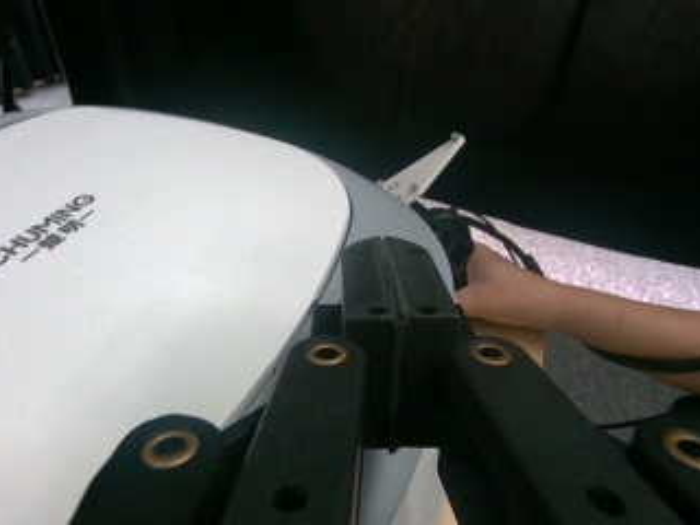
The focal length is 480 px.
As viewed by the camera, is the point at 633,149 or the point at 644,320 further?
the point at 633,149

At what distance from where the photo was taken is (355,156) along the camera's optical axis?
4.411 feet

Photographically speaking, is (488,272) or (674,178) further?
(674,178)

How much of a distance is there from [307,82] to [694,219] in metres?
1.039

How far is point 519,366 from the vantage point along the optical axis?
0.071 m

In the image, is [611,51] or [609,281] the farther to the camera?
[609,281]

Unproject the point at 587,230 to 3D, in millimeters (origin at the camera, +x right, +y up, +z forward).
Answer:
(638, 86, 1292)

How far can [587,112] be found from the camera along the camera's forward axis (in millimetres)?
1107

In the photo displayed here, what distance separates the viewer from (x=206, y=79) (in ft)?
4.471

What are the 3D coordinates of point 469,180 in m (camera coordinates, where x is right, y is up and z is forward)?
(0.321, 0.222, 1.292)

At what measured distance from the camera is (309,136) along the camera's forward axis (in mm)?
1356

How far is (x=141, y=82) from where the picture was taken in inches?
56.81

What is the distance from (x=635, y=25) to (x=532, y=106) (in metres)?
0.244

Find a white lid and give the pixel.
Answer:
[90, 296]

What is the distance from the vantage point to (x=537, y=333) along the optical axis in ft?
1.495

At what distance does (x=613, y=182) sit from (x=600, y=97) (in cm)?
22.4

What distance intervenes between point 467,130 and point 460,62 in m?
0.166

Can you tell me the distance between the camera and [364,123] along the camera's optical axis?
4.203 feet
